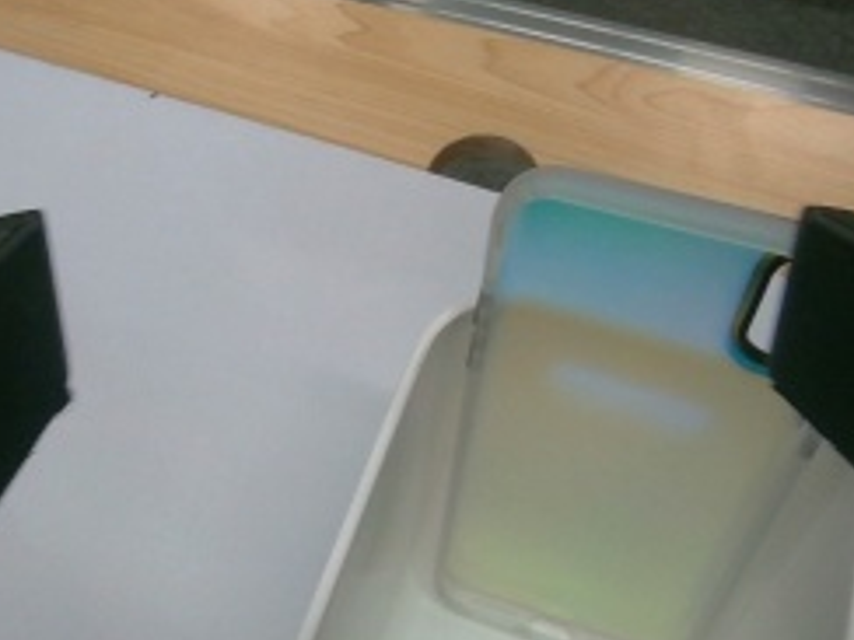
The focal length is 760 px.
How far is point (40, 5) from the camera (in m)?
0.42
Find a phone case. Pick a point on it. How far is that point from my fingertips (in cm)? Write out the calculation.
Where the fingertips would meet: at (423, 299), depth ≈ 11.2 cm
Phone case: at (635, 438), depth ≈ 17.8 cm
Forward = object depth − fingertip depth = 17.8 − 11.2 = 6.6 cm
Right of the fingertips ≈ 5.5 cm
Down from the fingertips ≈ 3.7 cm
Total distance = √(forward² + right² + down²) = √(6.6² + 5.5² + 3.7²) = 9.4 cm
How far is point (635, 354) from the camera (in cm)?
16.6
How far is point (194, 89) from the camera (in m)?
0.38
